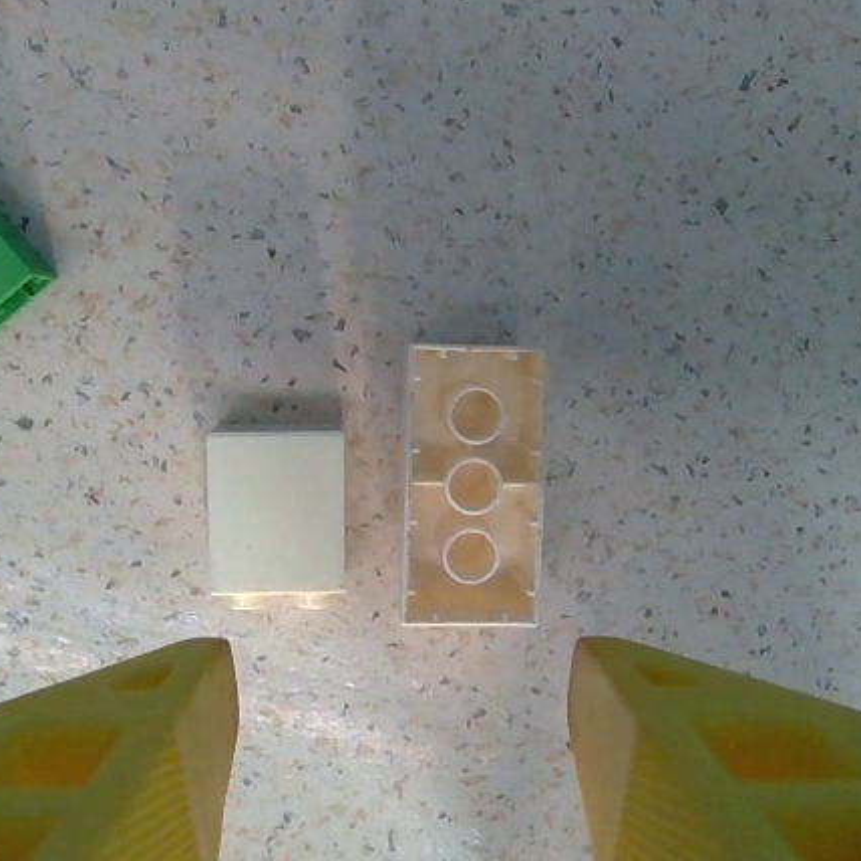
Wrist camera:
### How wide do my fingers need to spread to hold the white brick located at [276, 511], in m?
0.031m, roughly.

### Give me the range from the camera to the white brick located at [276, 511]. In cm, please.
The white brick located at [276, 511] sits about 18.1cm away.

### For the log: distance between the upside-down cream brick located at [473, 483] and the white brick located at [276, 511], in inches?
They're about 1.8in apart.

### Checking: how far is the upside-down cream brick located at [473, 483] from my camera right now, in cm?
It's 17.8cm away.

